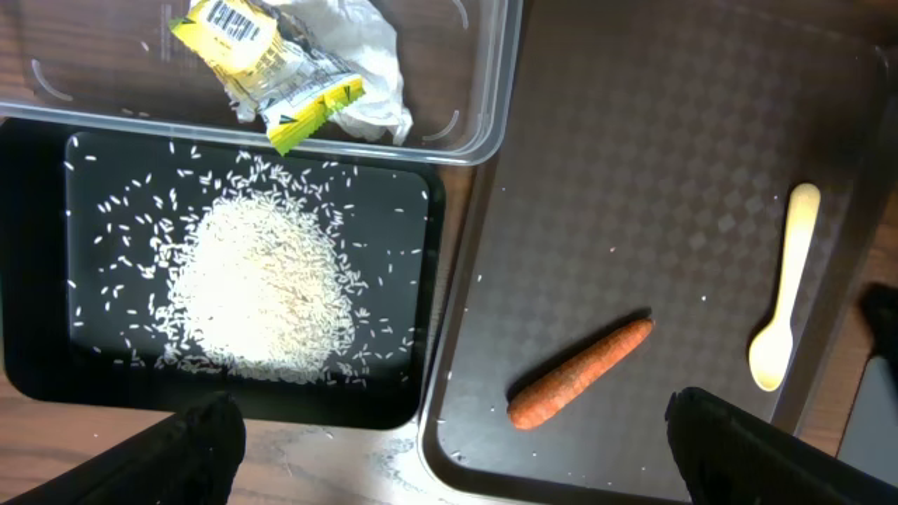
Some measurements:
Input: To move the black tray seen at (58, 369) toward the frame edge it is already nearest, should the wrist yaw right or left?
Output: right
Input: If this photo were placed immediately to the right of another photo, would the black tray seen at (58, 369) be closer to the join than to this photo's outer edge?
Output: yes
